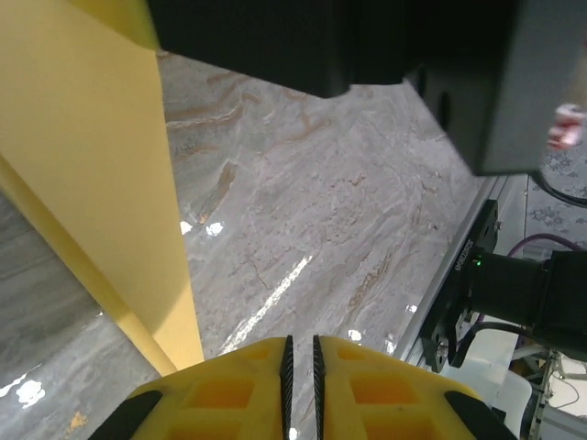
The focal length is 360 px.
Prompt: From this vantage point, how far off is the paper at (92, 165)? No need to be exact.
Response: Maybe 9 cm.

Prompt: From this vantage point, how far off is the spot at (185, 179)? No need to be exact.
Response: Maybe 11 cm.

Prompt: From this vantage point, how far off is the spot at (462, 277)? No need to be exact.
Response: Maybe 34 cm.

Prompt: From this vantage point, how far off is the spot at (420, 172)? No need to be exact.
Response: Maybe 25 cm.

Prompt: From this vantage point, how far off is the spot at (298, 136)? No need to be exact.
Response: Maybe 15 cm.

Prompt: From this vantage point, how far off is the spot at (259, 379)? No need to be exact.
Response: Maybe 7 cm.

